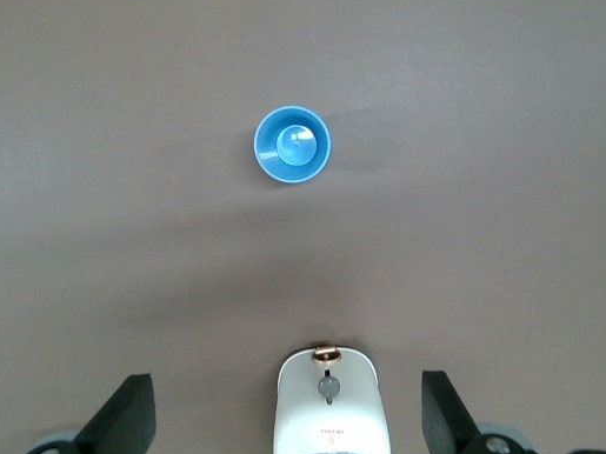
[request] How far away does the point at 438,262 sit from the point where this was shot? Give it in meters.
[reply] The point at 438,262 sits about 0.612 meters away.
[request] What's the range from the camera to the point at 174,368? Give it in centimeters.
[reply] I'd say 65.9 centimeters.
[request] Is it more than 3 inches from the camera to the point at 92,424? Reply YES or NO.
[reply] YES
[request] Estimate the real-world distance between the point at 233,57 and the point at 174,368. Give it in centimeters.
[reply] Around 43.7 centimeters.
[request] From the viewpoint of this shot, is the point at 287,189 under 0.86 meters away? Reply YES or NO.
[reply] YES
